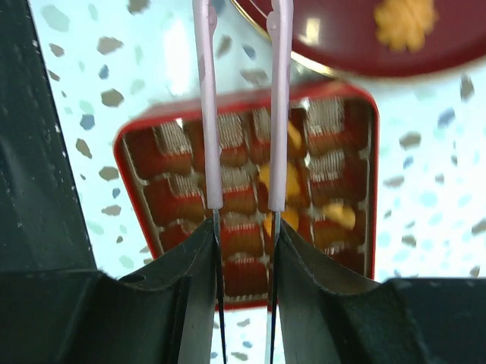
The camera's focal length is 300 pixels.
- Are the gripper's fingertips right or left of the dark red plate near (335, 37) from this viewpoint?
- Left
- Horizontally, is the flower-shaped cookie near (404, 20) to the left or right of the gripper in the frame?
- Right
